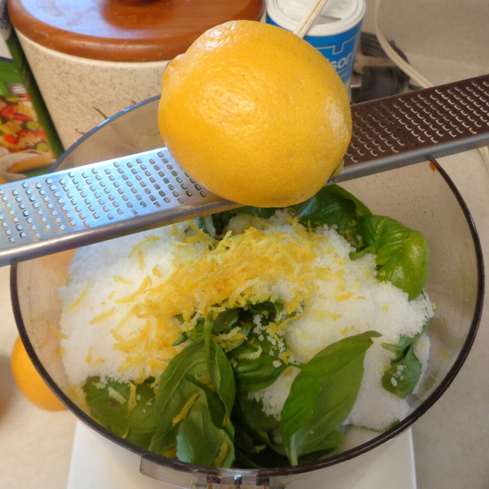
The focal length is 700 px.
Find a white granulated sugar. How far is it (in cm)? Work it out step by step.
Location: (305, 334)
Endpoints: (59, 293), (420, 328)
Size in the image = √((420 - 59)² + (328 - 293)²) = 363 px
Real size ≈ 17.5 cm
Distance from the camera = focal length · real size / size in the image = 700 · 17.5 / 363 = 33.7 cm
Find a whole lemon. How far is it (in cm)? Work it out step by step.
Location: (255, 114)
Endpoints: (171, 61), (337, 165)
Size in the image = √((337 - 171)² + (165 - 61)²) = 196 px
Real size ≈ 7.3 cm
Distance from the camera = focal length · real size / size in the image = 700 · 7.3 / 196 = 26.1 cm
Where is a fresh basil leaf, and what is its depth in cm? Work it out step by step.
Location: (323, 395)
Endpoints: (289, 459), (369, 331)
Size in the image = √((369 - 289)² + (459 - 331)²) = 151 px
Real size ≈ 6.4 cm
Distance from the camera = focal length · real size / size in the image = 700 · 6.4 / 151 = 29.7 cm
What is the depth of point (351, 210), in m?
0.379
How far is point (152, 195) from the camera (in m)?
0.307
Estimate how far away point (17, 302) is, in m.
0.320
